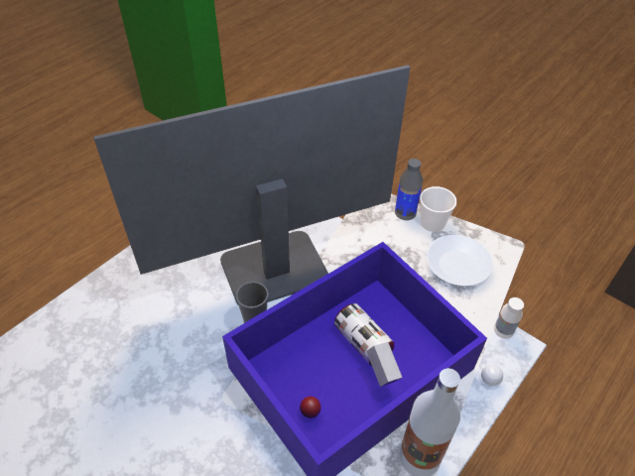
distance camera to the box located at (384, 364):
1.10 metres.
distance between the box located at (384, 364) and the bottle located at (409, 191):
0.47 metres.
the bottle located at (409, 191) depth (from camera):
1.40 metres.
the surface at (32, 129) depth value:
3.17 metres.
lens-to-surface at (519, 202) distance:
2.85 metres.
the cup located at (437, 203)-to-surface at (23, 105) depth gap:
1.84 metres.
